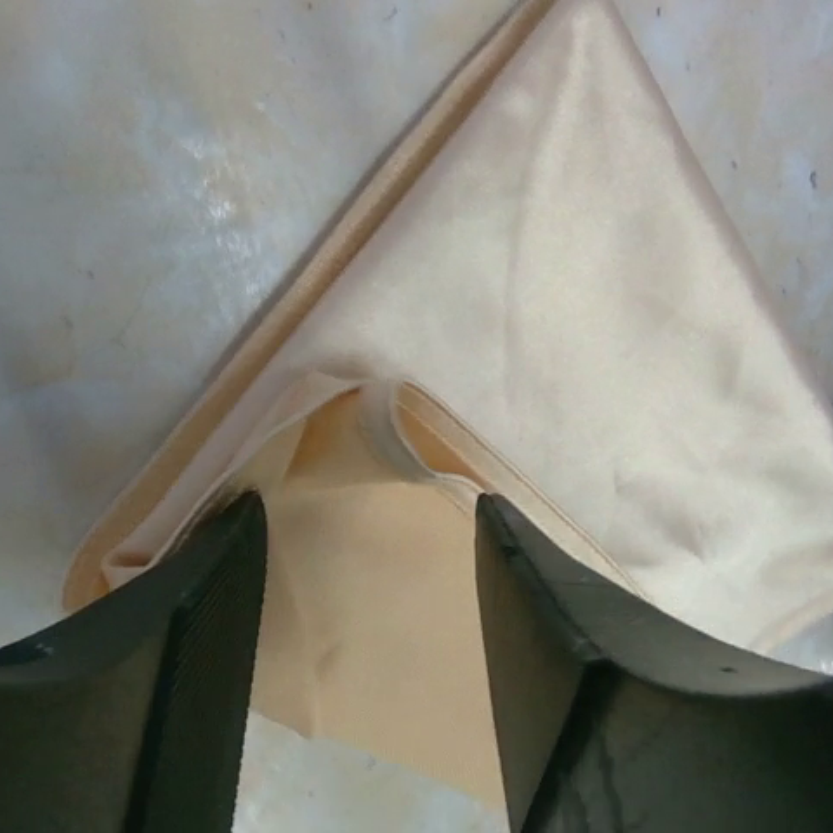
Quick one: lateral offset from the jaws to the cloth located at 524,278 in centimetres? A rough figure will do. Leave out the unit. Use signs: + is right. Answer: +4
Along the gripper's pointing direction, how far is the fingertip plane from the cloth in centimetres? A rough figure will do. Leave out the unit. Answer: 6
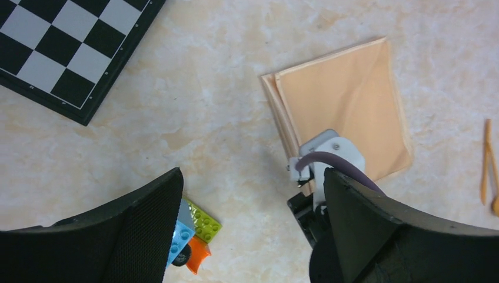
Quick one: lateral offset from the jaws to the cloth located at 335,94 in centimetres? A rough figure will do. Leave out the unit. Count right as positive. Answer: +14
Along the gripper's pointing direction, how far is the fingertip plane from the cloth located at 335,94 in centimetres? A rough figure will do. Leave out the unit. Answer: 26
